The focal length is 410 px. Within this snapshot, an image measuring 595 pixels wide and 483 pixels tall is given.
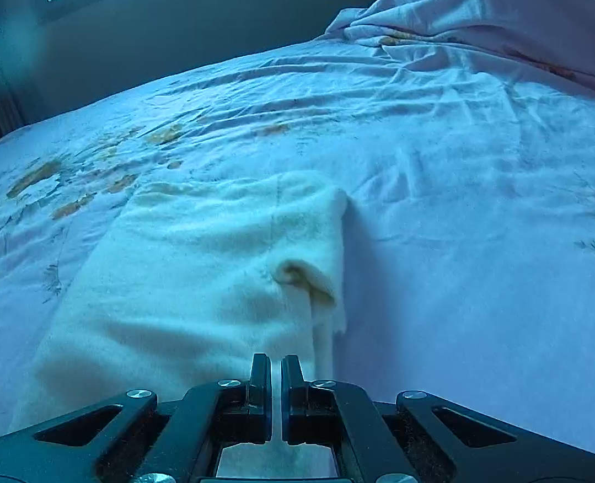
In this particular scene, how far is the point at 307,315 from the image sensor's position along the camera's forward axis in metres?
0.214

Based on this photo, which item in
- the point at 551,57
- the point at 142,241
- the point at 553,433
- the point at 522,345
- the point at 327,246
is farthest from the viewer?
the point at 551,57

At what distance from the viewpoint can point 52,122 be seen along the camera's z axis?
3.534 feet

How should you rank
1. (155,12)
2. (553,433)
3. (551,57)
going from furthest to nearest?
(155,12) → (551,57) → (553,433)

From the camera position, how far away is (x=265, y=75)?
78.3cm

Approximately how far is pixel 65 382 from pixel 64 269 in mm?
193

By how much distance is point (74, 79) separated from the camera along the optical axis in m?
1.686

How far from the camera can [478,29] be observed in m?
0.585

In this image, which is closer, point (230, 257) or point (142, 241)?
point (230, 257)

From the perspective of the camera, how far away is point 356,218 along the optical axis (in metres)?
0.317

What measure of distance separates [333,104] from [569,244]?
0.379 meters

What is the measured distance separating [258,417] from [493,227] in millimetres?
250

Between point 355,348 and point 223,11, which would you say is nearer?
point 355,348

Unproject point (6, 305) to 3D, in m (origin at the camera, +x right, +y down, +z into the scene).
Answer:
(-0.279, 0.058, 0.322)

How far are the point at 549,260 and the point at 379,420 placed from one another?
23.0 centimetres

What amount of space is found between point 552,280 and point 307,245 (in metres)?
0.163

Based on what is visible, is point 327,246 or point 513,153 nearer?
point 327,246

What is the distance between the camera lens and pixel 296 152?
43.5 centimetres

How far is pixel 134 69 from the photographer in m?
1.695

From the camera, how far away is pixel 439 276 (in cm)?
25.2

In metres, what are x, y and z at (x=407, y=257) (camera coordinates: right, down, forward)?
(0.074, 0.010, 0.271)

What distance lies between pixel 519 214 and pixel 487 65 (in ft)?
1.341

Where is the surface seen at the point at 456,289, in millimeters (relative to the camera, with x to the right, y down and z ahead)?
(98, 29, 239)
